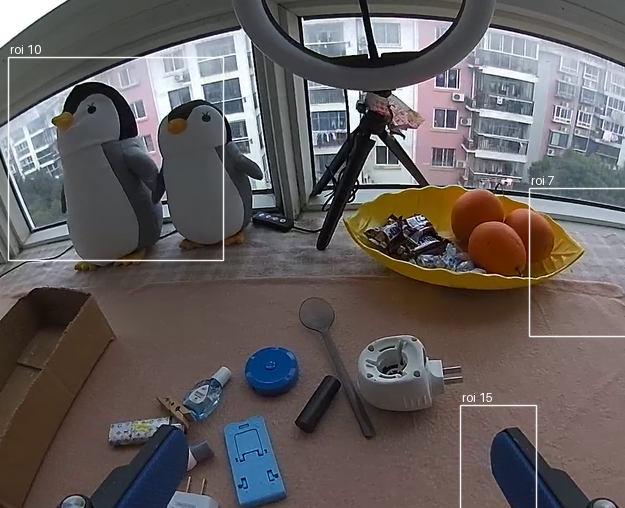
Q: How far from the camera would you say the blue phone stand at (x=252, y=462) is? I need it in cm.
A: 24.4
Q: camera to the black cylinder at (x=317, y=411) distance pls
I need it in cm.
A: 27.2
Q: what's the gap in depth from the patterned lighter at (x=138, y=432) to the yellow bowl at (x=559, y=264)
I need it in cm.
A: 11.6
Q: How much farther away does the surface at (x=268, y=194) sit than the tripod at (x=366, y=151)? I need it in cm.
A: 16.7
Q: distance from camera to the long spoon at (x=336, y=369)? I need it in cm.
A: 32.1
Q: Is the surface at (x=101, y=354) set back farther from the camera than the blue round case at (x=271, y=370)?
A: Yes.
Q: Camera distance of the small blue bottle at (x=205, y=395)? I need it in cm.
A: 29.0
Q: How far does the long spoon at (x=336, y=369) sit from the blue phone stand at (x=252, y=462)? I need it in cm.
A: 11.8
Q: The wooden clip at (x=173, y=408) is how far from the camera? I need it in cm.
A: 27.7
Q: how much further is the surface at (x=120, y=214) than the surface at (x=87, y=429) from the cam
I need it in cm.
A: 22.1
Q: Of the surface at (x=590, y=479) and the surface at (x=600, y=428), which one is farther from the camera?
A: surface at (x=600, y=428)
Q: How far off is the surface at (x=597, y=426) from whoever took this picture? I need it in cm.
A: 22.2
